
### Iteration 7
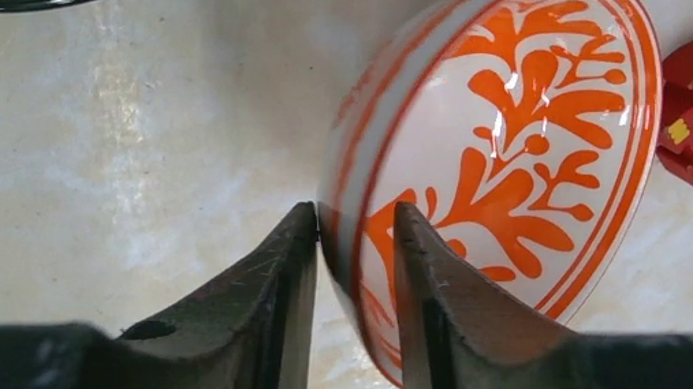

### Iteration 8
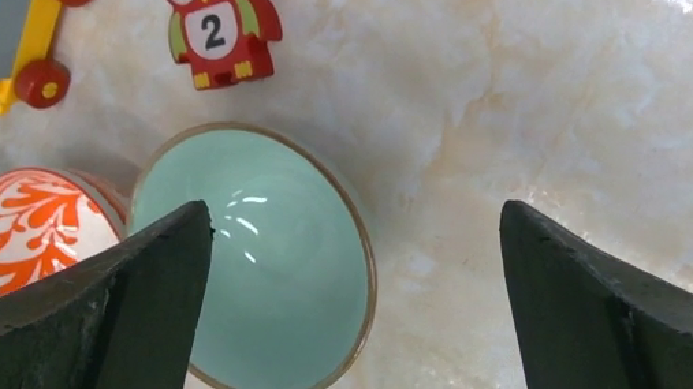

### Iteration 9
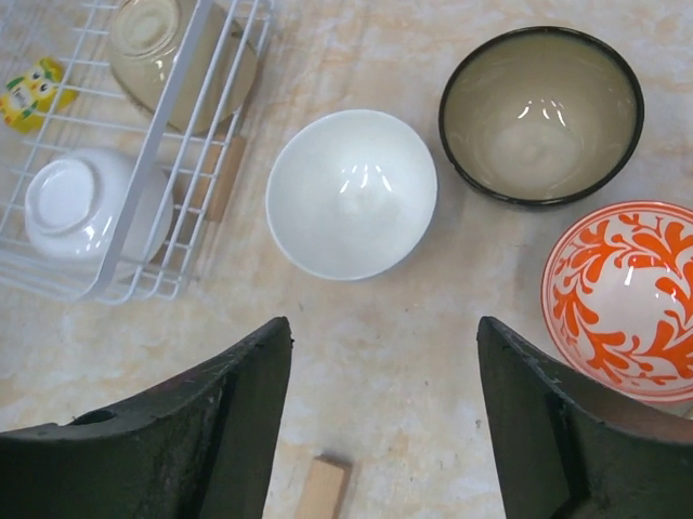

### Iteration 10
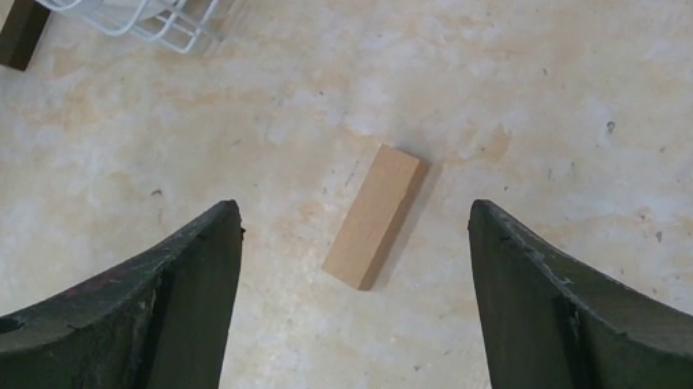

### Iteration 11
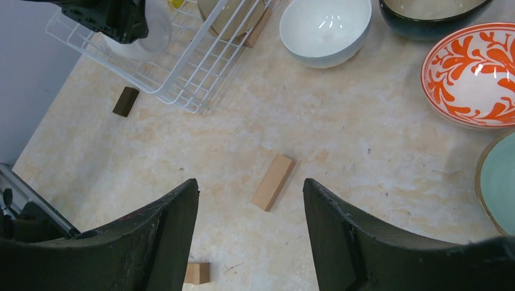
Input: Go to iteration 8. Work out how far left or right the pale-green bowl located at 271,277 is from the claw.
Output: left by 1.7 inches
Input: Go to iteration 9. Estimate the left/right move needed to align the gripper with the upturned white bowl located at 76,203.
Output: left by 8.9 inches
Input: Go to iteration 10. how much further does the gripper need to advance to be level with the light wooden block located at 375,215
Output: 3.4 inches
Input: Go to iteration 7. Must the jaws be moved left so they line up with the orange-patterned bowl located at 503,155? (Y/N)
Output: N
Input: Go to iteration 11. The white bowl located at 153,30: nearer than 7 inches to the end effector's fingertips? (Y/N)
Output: N
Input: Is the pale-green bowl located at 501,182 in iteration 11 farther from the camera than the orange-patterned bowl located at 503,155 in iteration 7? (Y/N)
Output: Y
